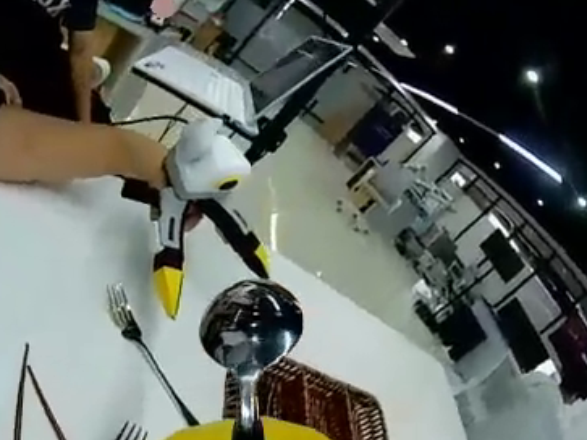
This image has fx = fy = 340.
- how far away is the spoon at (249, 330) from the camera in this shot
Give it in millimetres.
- I'd estimate 133mm.
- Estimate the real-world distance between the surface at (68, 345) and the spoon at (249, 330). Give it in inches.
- Around 9.3in.
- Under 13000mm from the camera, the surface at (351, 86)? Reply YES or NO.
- YES
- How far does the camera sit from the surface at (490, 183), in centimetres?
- Its depth is about 517.2cm.
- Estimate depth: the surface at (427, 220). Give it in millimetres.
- Close to 5333mm.
